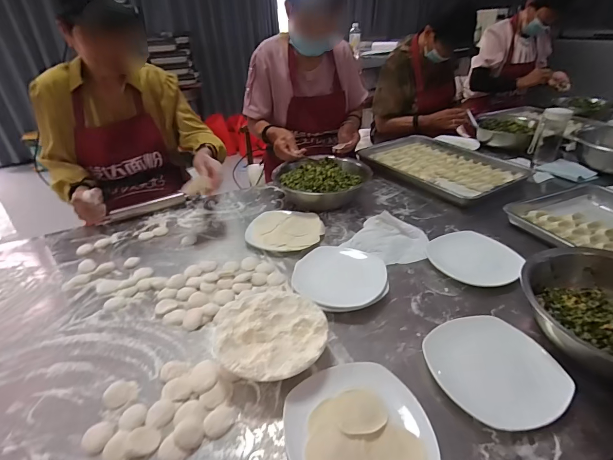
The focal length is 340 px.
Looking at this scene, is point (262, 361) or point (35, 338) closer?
point (262, 361)

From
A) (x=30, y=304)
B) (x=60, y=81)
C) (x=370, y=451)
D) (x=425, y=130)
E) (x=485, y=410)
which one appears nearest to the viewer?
(x=370, y=451)

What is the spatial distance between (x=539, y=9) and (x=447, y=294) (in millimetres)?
1821

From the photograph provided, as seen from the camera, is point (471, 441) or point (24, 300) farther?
point (24, 300)

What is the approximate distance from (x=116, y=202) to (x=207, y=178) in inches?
15.86

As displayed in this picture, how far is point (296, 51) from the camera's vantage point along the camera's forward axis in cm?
111.2

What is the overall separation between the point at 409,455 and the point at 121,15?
1.104 m

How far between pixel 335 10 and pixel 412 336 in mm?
942

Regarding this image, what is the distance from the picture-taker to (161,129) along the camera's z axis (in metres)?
1.073

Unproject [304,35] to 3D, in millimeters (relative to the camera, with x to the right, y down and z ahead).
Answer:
(-7, -601, 1058)

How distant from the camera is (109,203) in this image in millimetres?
1062

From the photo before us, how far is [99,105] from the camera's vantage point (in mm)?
991

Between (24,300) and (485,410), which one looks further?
(24,300)

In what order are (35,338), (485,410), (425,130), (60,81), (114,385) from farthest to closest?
(425,130) > (60,81) > (35,338) > (114,385) > (485,410)

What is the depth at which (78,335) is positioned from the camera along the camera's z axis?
61.1cm

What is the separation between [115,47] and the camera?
93.1cm

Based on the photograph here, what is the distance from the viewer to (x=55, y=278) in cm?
75.0

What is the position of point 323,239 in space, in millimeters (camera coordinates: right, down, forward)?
(42, 25, 845)

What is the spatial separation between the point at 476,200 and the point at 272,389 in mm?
729

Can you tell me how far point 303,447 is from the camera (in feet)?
1.386

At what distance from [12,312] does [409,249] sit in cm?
83.0

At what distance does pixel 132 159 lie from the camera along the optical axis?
1.022 metres

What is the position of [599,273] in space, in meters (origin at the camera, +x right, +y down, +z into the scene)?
(0.537, 0.080, 0.625)
